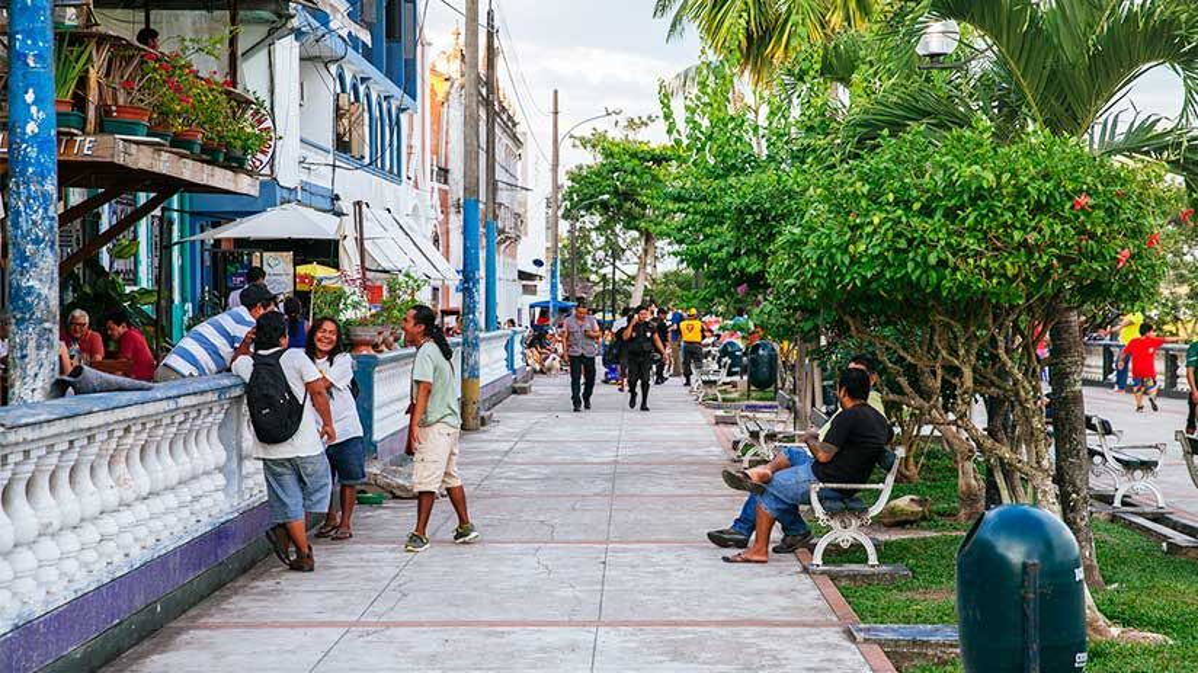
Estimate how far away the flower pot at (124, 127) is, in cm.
1114.8
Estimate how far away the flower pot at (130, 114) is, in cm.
1116.4
